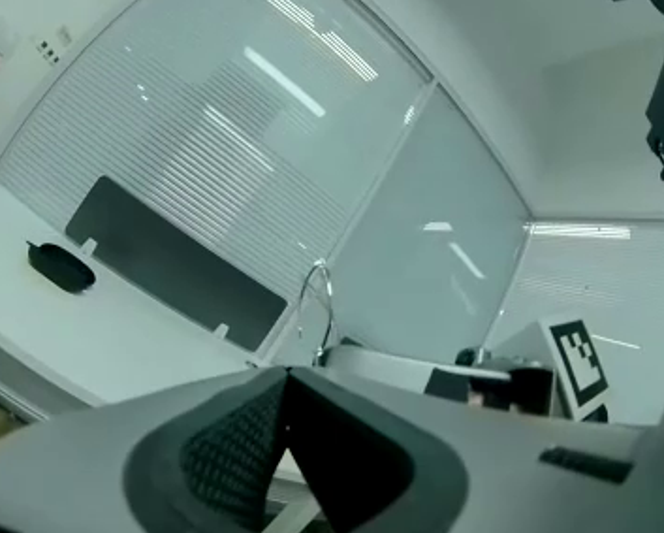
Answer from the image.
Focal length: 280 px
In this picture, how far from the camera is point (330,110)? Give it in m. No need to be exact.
About 1.04 m.
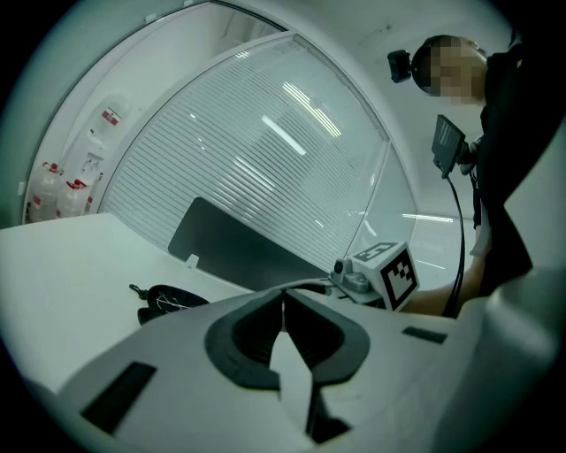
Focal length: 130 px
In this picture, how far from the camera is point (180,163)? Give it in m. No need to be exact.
About 0.38 m.
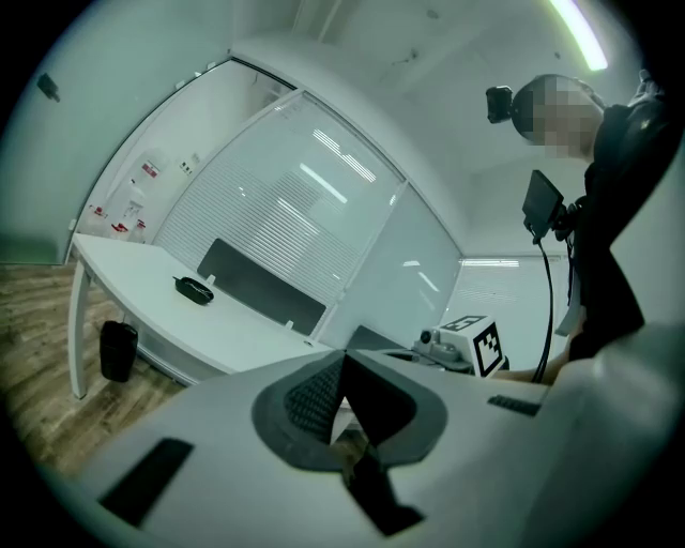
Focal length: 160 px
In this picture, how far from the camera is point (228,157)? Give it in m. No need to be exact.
About 0.74 m.
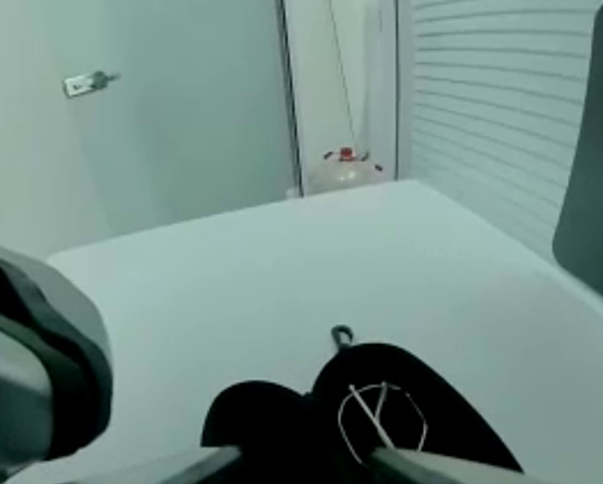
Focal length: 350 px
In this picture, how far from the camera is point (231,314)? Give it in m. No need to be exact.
About 0.30 m.
